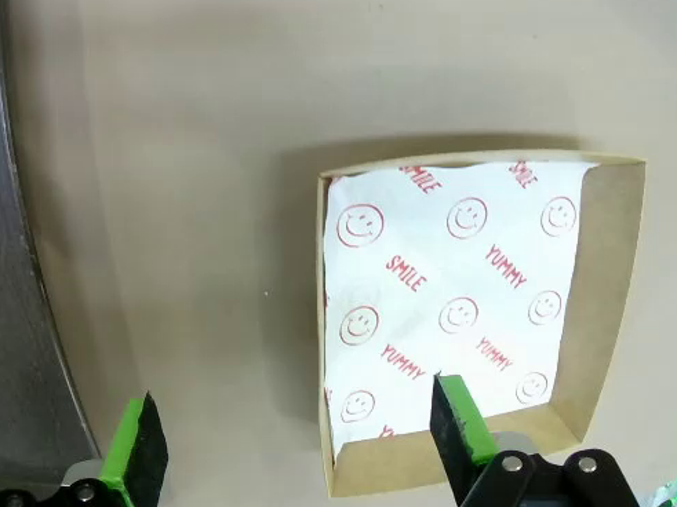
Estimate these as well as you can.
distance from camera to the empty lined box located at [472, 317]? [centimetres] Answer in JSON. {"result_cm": 21.6}
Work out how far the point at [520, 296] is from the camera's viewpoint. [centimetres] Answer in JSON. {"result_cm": 21.6}
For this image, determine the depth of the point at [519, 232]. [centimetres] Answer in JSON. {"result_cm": 20.4}
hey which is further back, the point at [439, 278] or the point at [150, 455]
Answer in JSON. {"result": "point at [439, 278]"}
